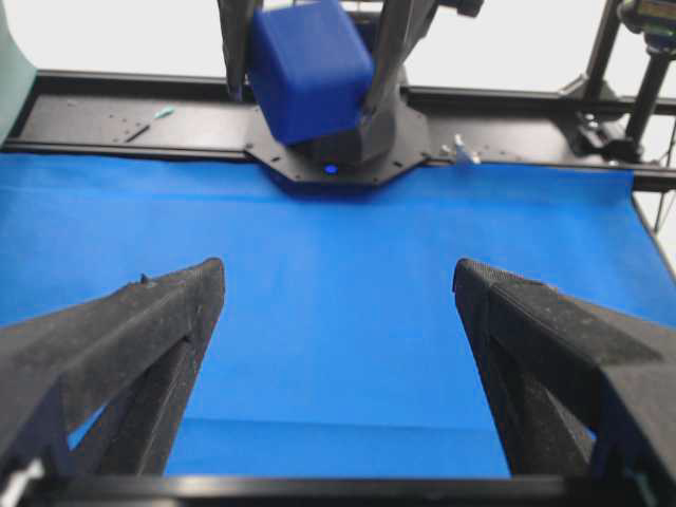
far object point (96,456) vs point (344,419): Point (344,419)
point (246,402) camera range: 51.1 cm
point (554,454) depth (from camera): 12.3 cm
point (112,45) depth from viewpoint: 97.7 cm
